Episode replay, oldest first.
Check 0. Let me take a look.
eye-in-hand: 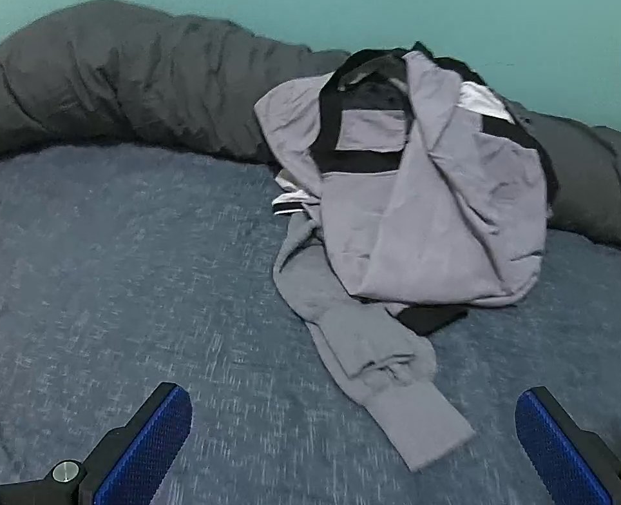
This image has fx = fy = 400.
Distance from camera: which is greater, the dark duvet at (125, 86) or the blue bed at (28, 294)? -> dark duvet
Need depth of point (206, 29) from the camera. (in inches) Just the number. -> 23.8
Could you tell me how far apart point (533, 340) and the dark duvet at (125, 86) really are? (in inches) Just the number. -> 25.6
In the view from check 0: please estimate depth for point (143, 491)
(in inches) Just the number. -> 3.1
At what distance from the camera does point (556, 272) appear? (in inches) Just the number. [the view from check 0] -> 21.2
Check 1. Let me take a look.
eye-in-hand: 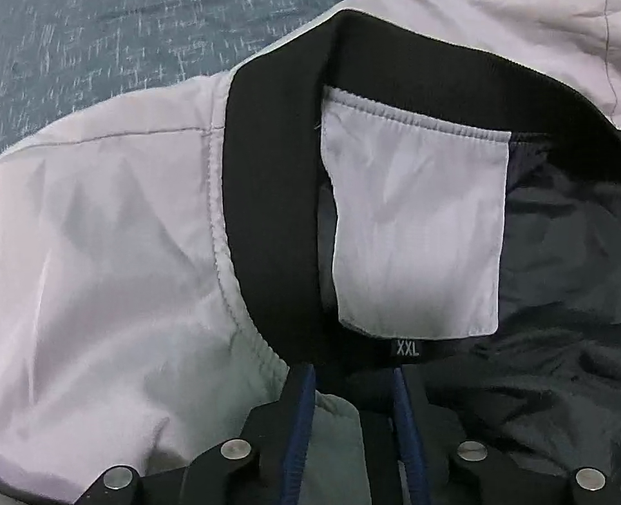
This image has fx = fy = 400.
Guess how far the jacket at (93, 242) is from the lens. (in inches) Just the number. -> 4.7
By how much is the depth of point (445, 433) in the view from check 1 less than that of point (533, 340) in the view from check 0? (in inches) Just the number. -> 13.2
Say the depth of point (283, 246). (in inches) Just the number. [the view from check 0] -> 17.4
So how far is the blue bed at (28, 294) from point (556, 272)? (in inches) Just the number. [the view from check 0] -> 27.8
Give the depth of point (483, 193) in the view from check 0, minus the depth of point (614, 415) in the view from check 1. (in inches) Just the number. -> 15.1
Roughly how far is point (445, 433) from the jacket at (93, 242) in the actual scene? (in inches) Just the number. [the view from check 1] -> 4.7
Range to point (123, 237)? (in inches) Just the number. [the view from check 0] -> 16.6
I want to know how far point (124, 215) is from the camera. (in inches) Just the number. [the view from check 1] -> 5.0
